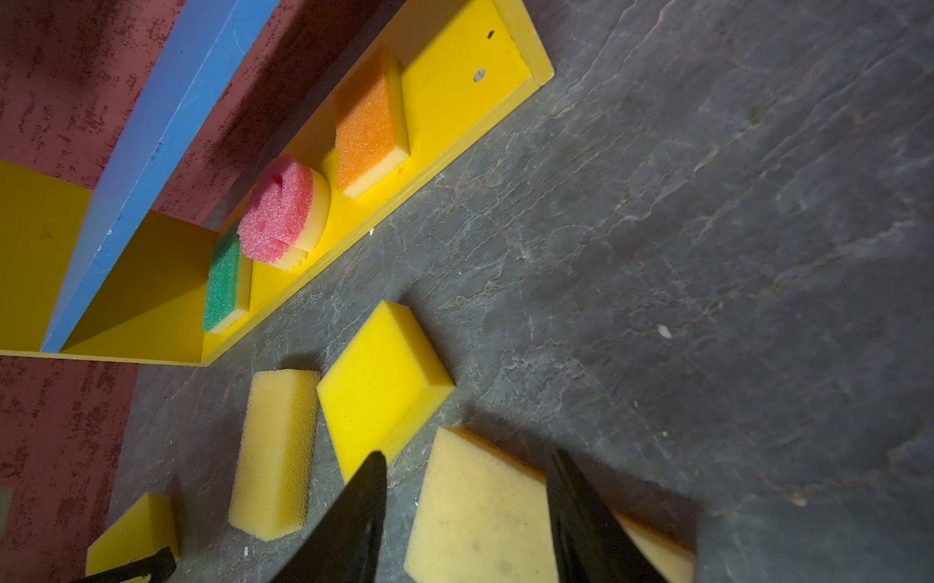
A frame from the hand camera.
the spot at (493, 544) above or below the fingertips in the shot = below
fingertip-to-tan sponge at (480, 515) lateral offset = 0.011 metres right
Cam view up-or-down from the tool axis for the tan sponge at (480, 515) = down
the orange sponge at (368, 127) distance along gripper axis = 0.238 metres
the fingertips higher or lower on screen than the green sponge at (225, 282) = lower
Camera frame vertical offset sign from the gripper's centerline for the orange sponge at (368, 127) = up
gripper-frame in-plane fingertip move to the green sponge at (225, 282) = 0.265 metres left / 0.081 metres down
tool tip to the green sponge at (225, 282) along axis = 0.277 metres
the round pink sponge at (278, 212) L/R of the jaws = left
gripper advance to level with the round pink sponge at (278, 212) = 0.231 metres
